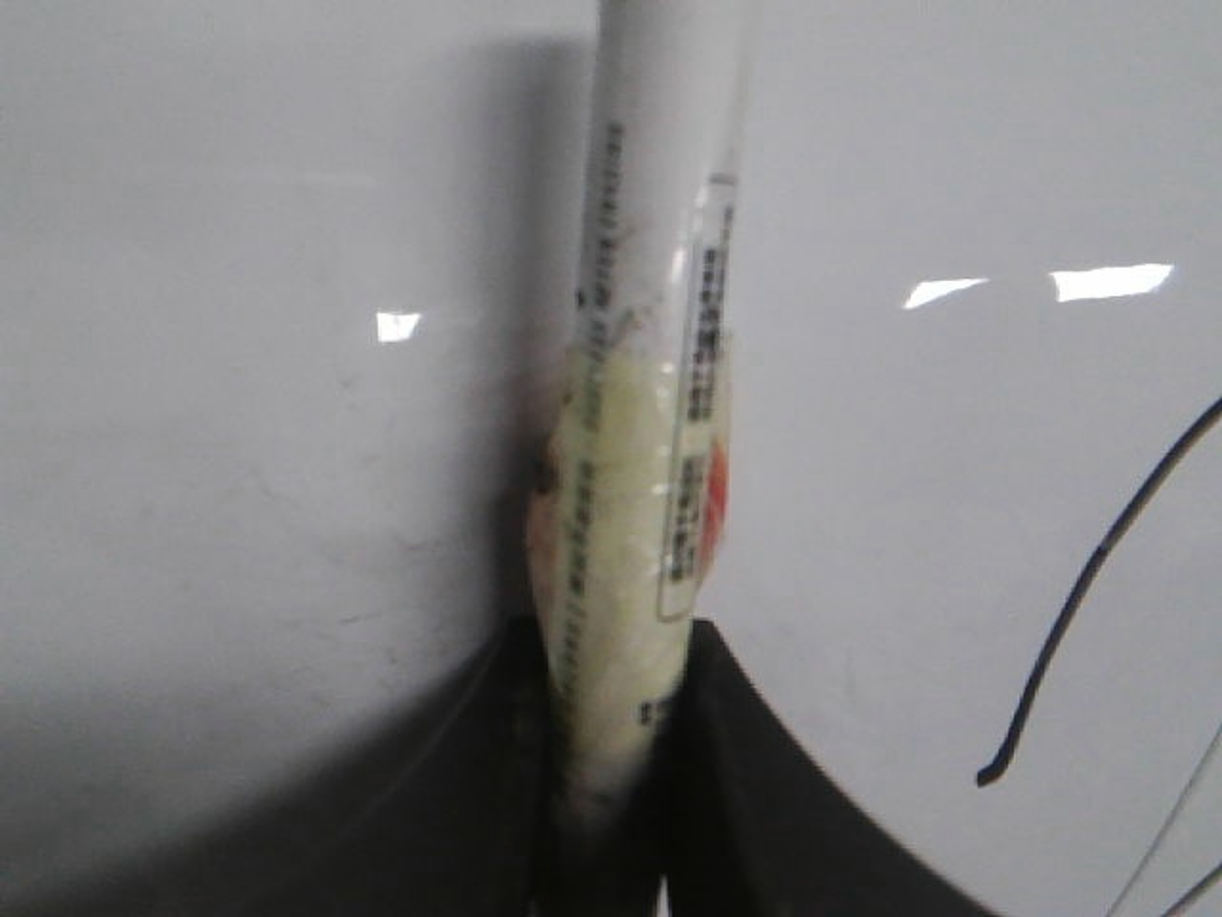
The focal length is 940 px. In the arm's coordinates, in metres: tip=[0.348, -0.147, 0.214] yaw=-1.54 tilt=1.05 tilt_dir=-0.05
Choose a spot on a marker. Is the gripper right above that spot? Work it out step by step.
Marker: at (640, 383)
Where the gripper would land: (608, 688)
Gap right in the image ~ -0.007 m (measured parallel to the ground, though from here the point appears right of the landing spot)
Gap up in the image ~ 0.005 m
Image right, in the arm's axes = (cos(yaw), sin(yaw)) = (cos(-1.54), sin(-1.54)) = (0.031, -1.000)
Image up, in the arm's axes = (-sin(yaw), cos(yaw)) = (1.000, 0.031)
Move = gap right * image right + gap up * image up = -0.007 * (0.031, -1.000) + 0.005 * (1.000, 0.031) = (0.005, 0.007) m
Target = tip + move = (0.348, -0.147) + (0.005, 0.007) = (0.353, -0.140) m
Distance to move = sqrt(0.005**2 + 0.007**2) = 0.009 m
Lined up (within 0.02 m)? 0.009 < 0.02, so yes
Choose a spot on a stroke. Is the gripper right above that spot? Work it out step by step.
Stroke: at (1081, 589)
Where the gripper would land: (608, 688)
Gap right in the image ~ 0.068 m
Gap up in the image ~ 0.020 m
Image right, in the arm's axes = (cos(yaw), sin(yaw)) = (cos(-1.54), sin(-1.54)) = (0.031, -1.000)
Image up, in the arm's axes = (-sin(yaw), cos(yaw)) = (1.000, 0.031)
Move = gap right * image right + gap up * image up = 0.068 * (0.031, -1.000) + 0.020 * (1.000, 0.031) = (0.022, -0.067) m
Target = tip + move = (0.348, -0.147) + (0.022, -0.067) = (0.370, -0.214) m
Distance to move = sqrt(0.022**2 + (-0.067)**2) = 0.071 m
Lined up (within 0.02 m)? 0.071 >= 0.02, so no
